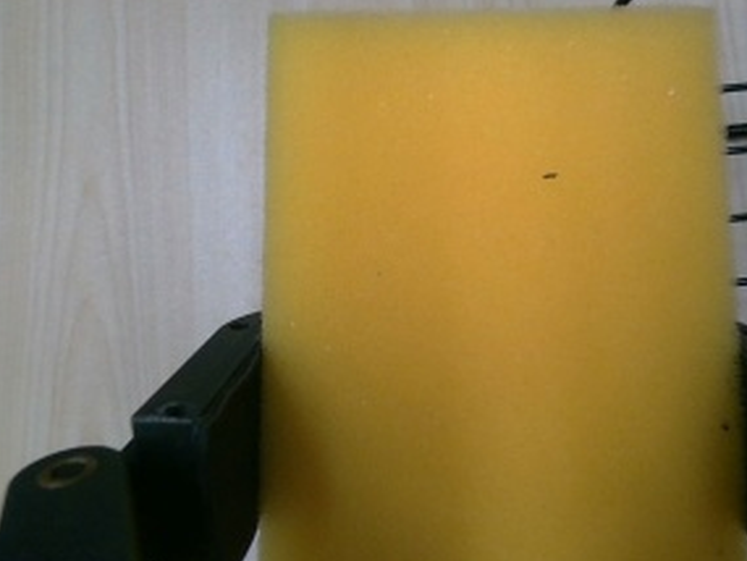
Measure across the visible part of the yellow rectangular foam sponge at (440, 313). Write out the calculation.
Real size ≈ 6.6 cm
Endpoints: (266, 313), (732, 313)
Size in pixels = 732 - 266 = 466 px
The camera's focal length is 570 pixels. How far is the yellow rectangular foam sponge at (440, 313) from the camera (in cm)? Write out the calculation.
Distance = focal length * real size / size in pixels = 570 * 6.6 / 466 = 8.1 cm
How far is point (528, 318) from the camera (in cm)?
7.9
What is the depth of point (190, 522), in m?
0.067
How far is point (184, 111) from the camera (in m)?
0.200
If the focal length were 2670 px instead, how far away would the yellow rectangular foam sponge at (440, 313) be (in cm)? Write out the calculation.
Distance = focal length * real size / size in pixels = 2670 * 6.6 / 466 = 37.8 cm
